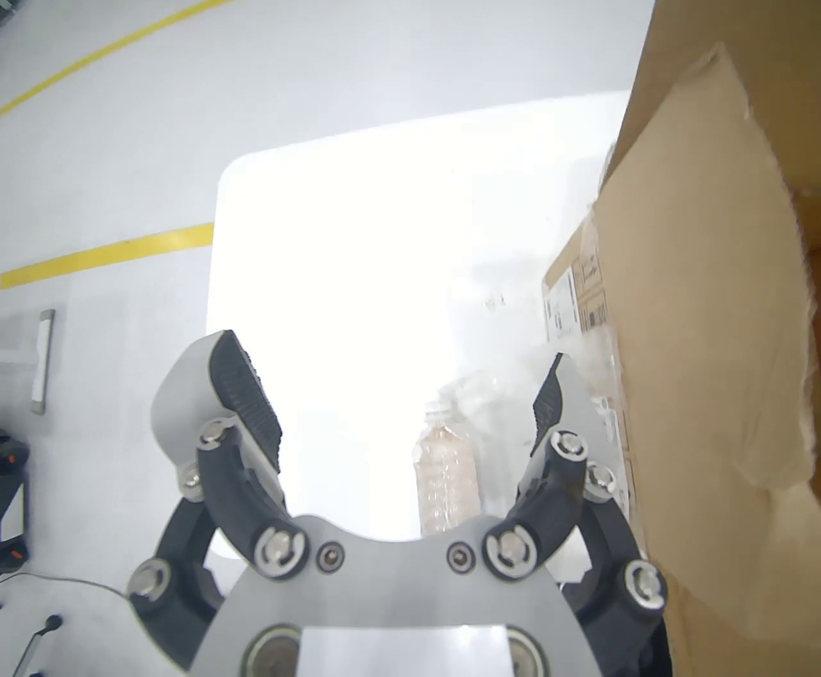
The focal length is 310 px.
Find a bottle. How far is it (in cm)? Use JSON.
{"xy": [445, 473], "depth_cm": 32.0}
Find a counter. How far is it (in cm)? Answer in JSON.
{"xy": [360, 255], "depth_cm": 42.0}
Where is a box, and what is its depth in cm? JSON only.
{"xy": [705, 320], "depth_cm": 12.1}
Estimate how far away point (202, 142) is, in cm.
133.9
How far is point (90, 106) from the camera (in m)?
1.561
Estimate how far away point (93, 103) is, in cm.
156.0
